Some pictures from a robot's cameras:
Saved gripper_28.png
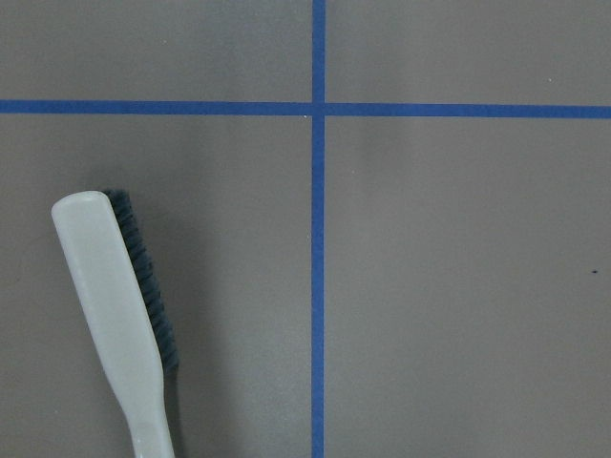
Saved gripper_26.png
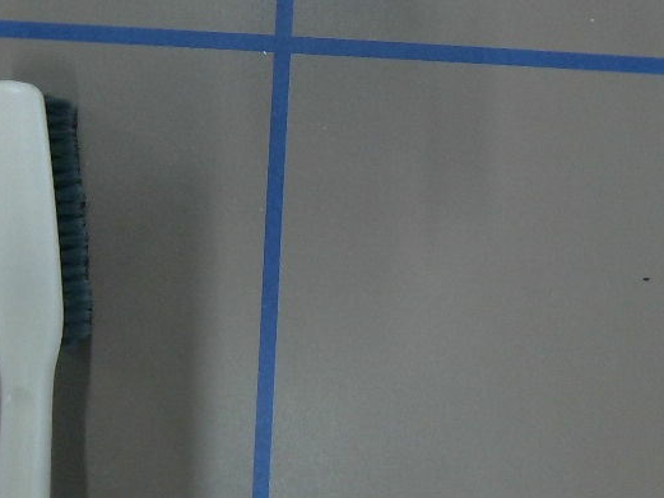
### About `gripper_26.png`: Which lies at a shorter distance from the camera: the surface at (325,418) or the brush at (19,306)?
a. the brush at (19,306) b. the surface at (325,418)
a.

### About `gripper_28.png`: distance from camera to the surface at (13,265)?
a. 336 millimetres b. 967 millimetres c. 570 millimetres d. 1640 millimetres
a.

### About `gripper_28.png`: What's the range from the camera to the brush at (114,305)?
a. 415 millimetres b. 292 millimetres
b.

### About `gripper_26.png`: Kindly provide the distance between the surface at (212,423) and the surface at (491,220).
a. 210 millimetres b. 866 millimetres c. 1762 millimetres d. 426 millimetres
a.

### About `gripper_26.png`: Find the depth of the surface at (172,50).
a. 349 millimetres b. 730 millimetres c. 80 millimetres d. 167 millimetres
a.

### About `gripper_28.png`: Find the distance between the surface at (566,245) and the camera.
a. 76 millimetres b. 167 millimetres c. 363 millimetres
c.

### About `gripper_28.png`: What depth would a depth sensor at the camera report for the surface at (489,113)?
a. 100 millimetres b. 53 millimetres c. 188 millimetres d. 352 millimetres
d.

